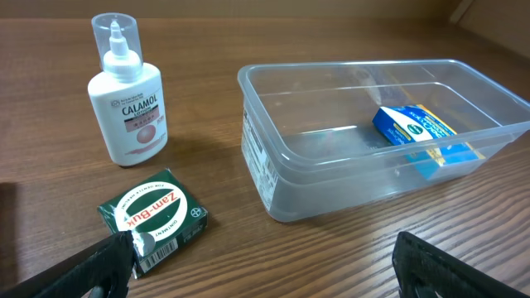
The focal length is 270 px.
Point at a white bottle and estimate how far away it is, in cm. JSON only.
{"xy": [126, 94], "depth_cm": 21.7}
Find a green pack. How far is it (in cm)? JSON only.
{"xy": [155, 210], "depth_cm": 21.5}
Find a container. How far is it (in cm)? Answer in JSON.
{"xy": [326, 165], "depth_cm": 19.0}
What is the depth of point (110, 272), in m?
0.081
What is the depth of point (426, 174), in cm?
28.6
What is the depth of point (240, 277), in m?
0.215
